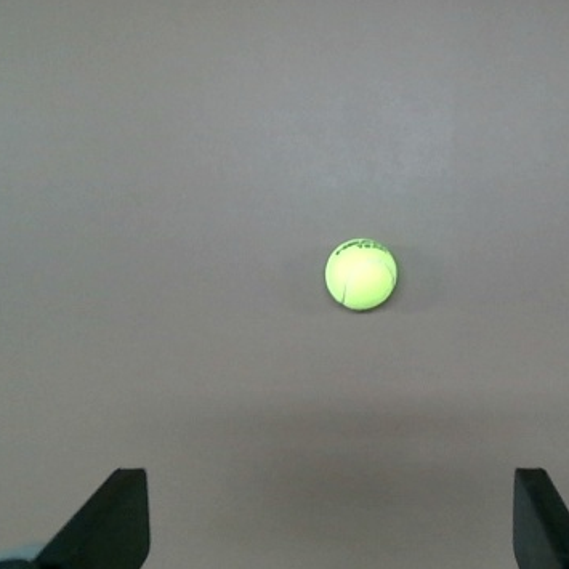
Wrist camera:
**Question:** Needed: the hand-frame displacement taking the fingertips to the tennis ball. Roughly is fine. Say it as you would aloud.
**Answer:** Right: zero centimetres; up: zero centimetres; forward: forty centimetres.

